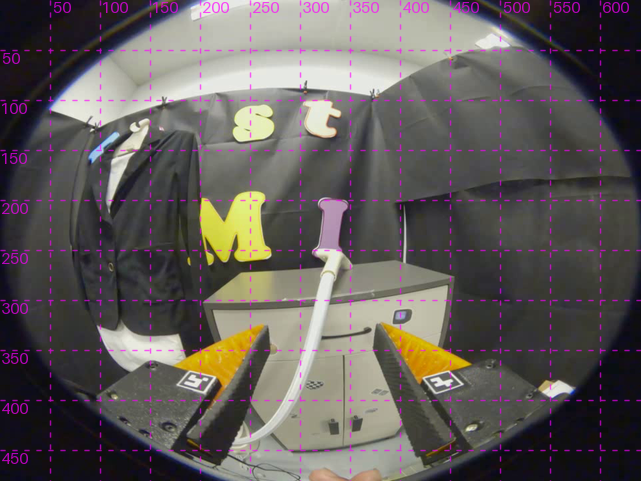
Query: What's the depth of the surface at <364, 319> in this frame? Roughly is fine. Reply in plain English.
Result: Roughly 40 cm.
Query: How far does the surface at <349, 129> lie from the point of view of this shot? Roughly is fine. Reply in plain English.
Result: I'd estimate 92 cm.
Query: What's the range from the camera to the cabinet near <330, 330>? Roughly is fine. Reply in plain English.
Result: Its depth is about 40 cm.
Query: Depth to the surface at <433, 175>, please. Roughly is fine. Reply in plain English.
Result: About 69 cm from the camera.
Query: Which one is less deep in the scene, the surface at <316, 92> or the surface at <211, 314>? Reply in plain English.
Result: That would be the surface at <211, 314>.
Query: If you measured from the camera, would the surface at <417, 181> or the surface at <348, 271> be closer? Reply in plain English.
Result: Pretty sure it's the surface at <348, 271>.
